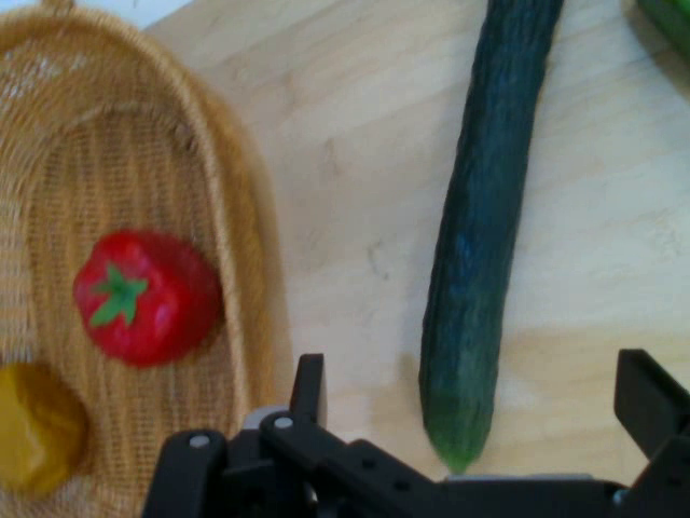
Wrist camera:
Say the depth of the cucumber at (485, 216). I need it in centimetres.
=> Approximately 31.6 cm.
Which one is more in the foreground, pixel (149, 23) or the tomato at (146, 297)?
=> The tomato at (146, 297).
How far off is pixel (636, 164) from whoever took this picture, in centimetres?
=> Approximately 31.8 cm.
